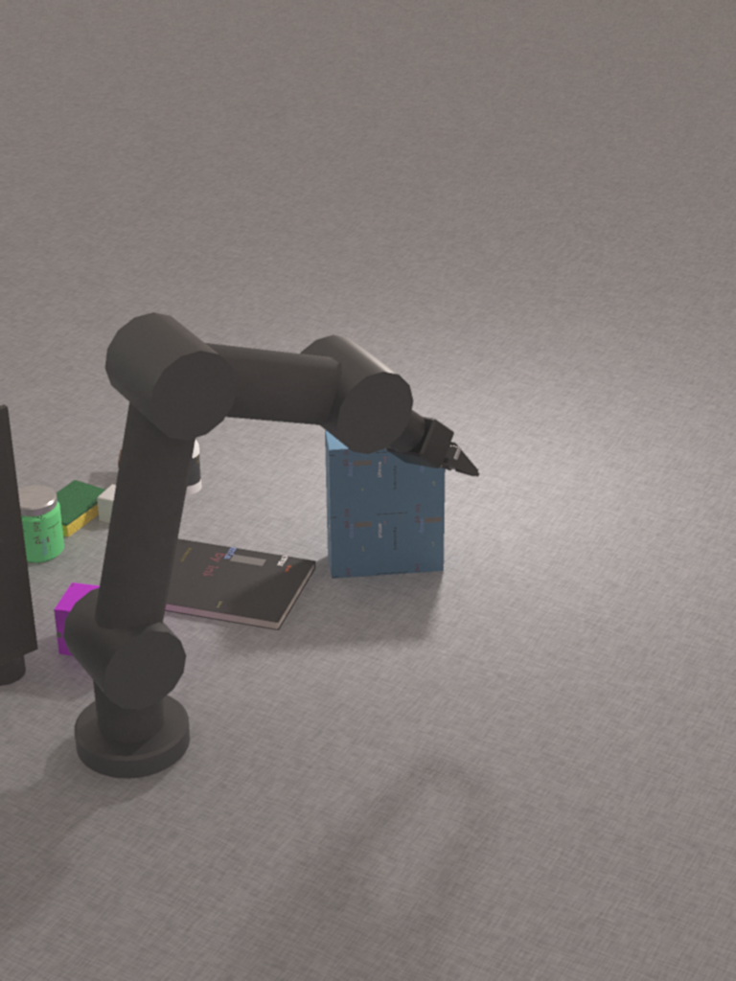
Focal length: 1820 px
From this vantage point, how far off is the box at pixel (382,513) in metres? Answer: 2.56 m
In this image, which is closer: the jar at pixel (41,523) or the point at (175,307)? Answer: the jar at pixel (41,523)
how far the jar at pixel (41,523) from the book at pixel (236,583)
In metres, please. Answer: 0.30 m
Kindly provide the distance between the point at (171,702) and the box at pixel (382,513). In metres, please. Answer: 0.44 m
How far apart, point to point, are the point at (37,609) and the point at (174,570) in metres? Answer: 0.20 m
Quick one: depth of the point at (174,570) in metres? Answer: 2.60 m
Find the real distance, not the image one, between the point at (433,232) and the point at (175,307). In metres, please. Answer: 0.60 m
